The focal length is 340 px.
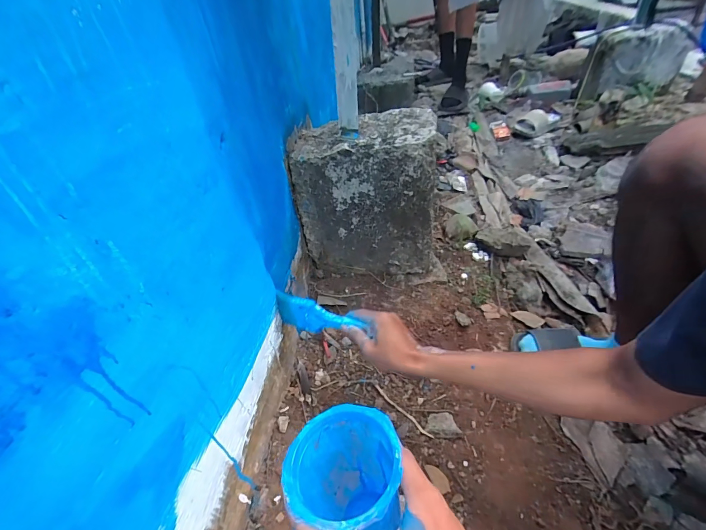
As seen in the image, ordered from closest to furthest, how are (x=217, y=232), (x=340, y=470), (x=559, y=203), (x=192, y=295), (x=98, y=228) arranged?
1. (x=98, y=228)
2. (x=340, y=470)
3. (x=192, y=295)
4. (x=217, y=232)
5. (x=559, y=203)

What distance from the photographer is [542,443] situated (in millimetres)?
588

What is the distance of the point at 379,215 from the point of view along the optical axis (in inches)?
26.87

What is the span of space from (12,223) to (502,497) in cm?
65.7

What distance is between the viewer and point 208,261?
393 millimetres

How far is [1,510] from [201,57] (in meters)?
0.42

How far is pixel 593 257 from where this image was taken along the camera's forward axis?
85.2cm

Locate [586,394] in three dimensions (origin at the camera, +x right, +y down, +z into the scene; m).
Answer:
(0.254, 0.141, 0.365)

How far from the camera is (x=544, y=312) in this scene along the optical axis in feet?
2.55

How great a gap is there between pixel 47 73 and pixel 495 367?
0.49 metres

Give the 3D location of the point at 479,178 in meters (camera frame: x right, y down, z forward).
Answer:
(0.427, -0.294, 1.137)

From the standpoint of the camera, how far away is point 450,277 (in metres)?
0.82

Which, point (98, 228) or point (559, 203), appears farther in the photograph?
point (559, 203)

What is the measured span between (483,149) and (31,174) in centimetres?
136.7

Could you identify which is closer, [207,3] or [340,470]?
[340,470]

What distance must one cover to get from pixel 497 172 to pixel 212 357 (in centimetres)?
114.9

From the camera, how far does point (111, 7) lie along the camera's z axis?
0.26 m

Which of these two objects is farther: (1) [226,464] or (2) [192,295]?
(1) [226,464]

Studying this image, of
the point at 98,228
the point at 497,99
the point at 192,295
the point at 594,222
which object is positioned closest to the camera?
the point at 98,228

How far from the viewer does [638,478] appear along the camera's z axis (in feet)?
1.80

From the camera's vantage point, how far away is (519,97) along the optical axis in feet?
5.70

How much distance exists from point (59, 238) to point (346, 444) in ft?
0.91

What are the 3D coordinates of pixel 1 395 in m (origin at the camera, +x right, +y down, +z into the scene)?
(-0.200, 0.074, 0.191)
